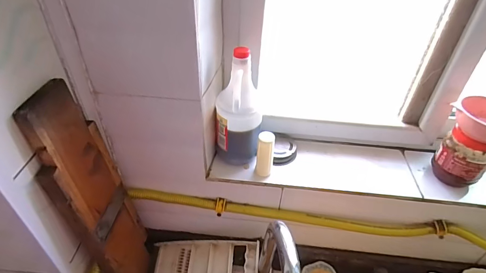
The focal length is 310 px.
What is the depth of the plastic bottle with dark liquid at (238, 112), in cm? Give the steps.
Edge pixels: (237, 46), (239, 164)
Real span ≈ 21.8 cm
Apparent span = sqrt((239 - 237)^2 + (164 - 46)^2) = 118 px
Distance from the camera = focal length * real span / apparent span = 310 * 21.8 / 118 = 57.3 cm
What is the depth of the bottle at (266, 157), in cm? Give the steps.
Edge pixels: (267, 131), (262, 177)
Real span ≈ 8.6 cm
Apparent span = sqrt((267 - 262)^2 + (177 - 131)^2) = 46 px
Distance from the camera = focal length * real span / apparent span = 310 * 8.6 / 46 = 58.0 cm
